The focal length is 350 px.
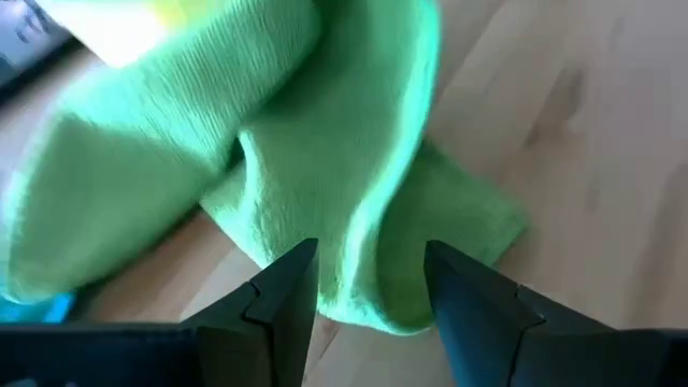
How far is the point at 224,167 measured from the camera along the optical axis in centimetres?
16.7

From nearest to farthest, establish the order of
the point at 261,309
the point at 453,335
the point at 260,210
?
1. the point at 261,309
2. the point at 453,335
3. the point at 260,210

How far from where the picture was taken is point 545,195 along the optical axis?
122 mm

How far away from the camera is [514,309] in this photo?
6.5cm

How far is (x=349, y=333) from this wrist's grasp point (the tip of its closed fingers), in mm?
29

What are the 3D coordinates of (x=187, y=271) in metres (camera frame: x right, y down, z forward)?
(-0.071, 0.033, 0.153)

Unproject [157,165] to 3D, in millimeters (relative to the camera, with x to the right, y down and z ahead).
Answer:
(-87, -15, 159)

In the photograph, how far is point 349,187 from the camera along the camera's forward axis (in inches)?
5.71

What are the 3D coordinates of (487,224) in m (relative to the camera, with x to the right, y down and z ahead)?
(0.049, 0.010, 0.122)

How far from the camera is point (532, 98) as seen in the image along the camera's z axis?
0.488 ft

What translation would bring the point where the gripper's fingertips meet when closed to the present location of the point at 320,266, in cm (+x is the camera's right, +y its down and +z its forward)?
(-2.0, 0.7, 1.9)

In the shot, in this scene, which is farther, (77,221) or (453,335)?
(77,221)

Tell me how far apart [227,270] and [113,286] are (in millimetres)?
62

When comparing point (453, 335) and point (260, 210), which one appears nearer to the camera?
point (453, 335)

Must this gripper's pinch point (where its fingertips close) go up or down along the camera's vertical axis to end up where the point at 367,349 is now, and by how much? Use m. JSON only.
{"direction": "down", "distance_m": 0.030}

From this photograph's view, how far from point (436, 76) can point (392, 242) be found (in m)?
0.095

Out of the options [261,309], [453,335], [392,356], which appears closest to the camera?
[261,309]

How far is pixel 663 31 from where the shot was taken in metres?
0.147

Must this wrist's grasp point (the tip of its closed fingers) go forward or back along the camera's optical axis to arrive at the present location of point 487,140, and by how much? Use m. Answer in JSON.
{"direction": "forward", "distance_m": 0.034}

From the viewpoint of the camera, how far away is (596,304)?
0.324ft

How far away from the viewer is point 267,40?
0.488 ft

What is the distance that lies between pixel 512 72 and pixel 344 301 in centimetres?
12.9

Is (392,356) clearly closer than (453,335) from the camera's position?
No

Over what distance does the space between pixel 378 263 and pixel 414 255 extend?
1.3 centimetres

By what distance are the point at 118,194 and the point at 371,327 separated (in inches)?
5.04

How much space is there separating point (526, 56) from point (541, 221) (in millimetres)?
91

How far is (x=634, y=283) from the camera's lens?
9.9 cm
